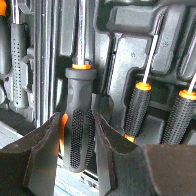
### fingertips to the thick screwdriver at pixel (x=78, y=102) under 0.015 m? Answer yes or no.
no

